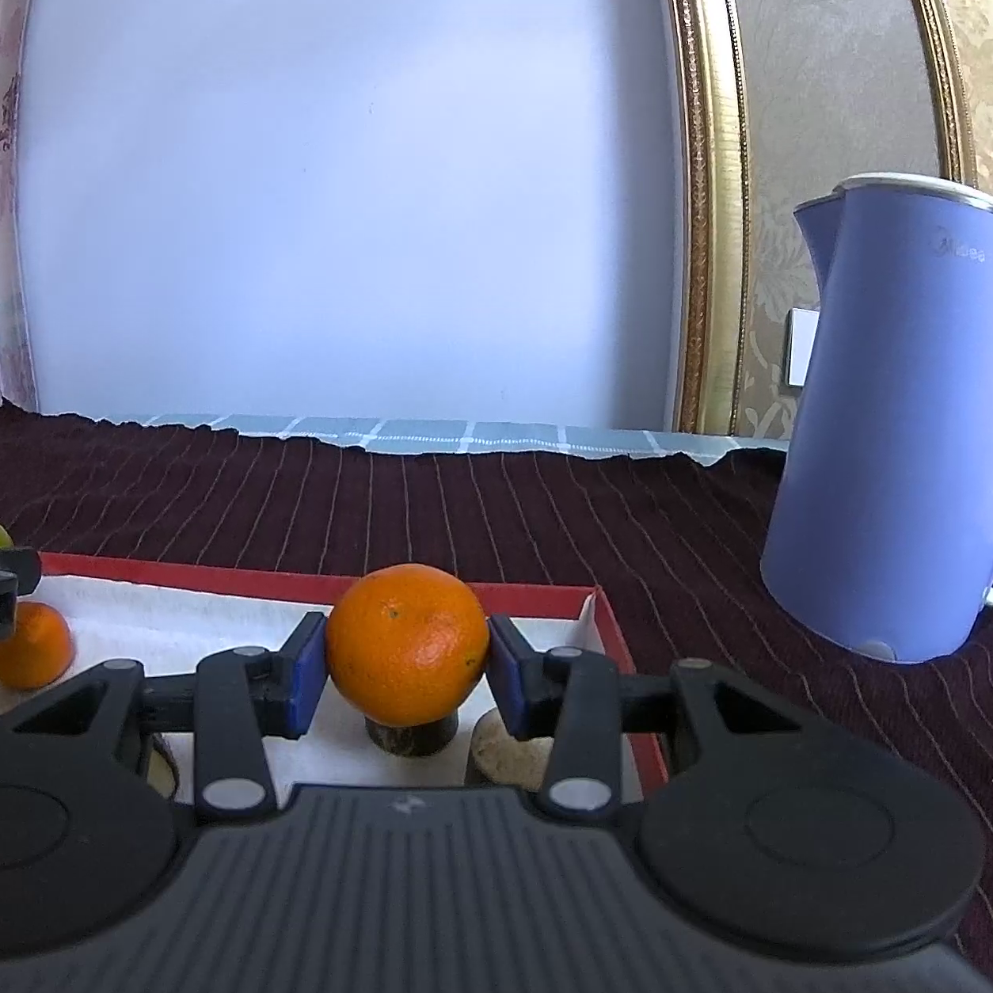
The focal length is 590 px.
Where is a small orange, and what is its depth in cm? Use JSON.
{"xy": [408, 634], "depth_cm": 12.1}
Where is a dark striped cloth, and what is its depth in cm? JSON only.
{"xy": [667, 534], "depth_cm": 34.9}
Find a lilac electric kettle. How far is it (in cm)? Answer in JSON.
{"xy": [900, 505], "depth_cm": 19.9}
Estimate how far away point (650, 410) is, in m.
0.751
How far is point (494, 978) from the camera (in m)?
0.031
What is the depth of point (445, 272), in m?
0.771
